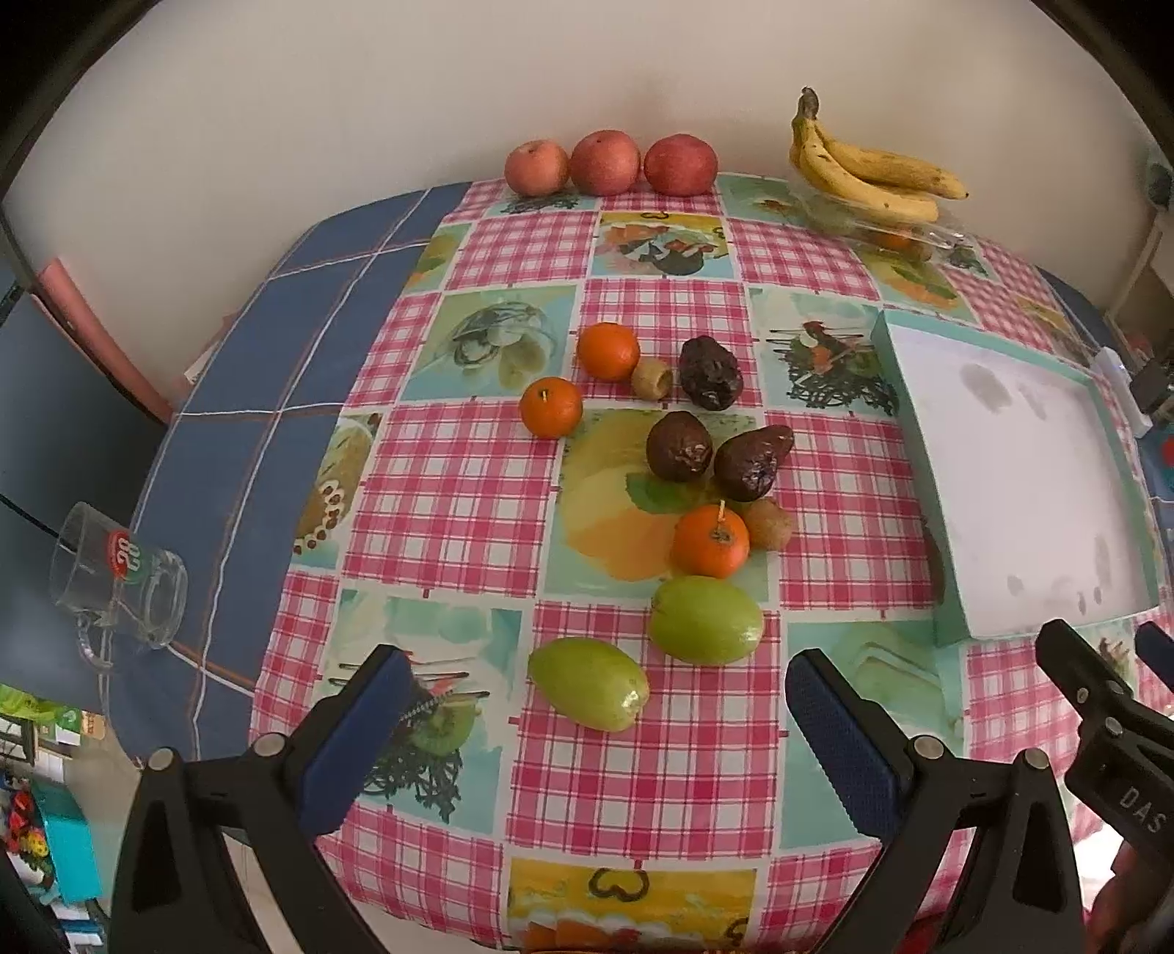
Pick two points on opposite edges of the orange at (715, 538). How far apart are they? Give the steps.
Real span ≈ 3.7 cm
Endpoints: (673, 534), (750, 543)
Apparent span = √((750 − 673)² + (543 − 534)²) = 78 px
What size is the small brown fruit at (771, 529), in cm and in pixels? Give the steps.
Real span ≈ 2.7 cm
Endpoints: (761, 499), (779, 551)
Apparent span = √((779 − 761)² + (551 − 499)²) = 55 px
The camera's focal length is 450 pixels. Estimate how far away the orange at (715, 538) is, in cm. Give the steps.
Distance from the camera = focal length × real span / apparent span = 450 × 3.7 / 78 = 21.3 cm
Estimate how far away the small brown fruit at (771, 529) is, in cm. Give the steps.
Distance from the camera = focal length × real span / apparent span = 450 × 2.7 / 55 = 22.1 cm
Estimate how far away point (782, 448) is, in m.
0.225
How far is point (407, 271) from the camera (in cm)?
36.4
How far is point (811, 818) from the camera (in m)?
0.160
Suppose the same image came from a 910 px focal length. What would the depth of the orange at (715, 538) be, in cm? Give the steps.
Distance from the camera = focal length × real span / apparent span = 910 × 3.7 / 78 = 43.2 cm
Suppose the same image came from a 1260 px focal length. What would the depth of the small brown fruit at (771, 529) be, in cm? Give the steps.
Distance from the camera = focal length × real span / apparent span = 1260 × 2.7 / 55 = 61.9 cm
